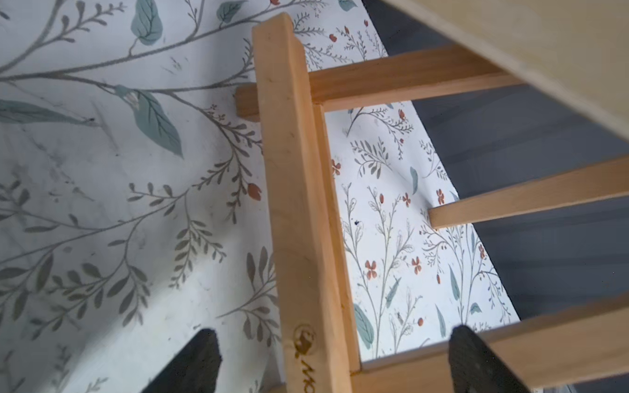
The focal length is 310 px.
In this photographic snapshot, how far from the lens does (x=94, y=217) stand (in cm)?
13.3

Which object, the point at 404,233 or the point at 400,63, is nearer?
the point at 400,63

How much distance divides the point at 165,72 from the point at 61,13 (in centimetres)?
4.5

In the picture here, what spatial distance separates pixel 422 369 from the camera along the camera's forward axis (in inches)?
5.21

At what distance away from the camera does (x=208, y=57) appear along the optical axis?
0.590 feet

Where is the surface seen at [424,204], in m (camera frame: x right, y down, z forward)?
(0.108, 0.006, 0.304)

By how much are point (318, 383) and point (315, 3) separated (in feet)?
0.85

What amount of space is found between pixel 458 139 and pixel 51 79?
1.280 feet

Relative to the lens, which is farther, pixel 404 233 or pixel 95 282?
pixel 404 233

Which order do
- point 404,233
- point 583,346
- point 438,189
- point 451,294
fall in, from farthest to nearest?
1. point 438,189
2. point 451,294
3. point 404,233
4. point 583,346

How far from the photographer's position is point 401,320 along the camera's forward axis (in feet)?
0.81

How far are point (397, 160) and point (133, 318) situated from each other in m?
0.23

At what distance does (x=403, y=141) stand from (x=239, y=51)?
0.18 m

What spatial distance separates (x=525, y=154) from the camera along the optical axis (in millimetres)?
353

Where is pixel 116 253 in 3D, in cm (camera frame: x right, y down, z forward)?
(-8.0, 2.1, 13.6)

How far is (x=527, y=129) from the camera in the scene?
0.34 meters

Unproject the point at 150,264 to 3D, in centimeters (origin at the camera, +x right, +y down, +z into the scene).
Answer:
(-7.0, 2.7, 14.3)

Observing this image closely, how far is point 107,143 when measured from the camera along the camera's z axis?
0.459ft

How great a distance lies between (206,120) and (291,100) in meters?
0.06

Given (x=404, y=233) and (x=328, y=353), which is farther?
(x=404, y=233)

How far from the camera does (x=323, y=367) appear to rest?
12.1cm

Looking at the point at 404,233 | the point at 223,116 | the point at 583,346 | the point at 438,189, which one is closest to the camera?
the point at 583,346

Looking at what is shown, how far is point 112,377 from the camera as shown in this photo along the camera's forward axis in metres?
0.13
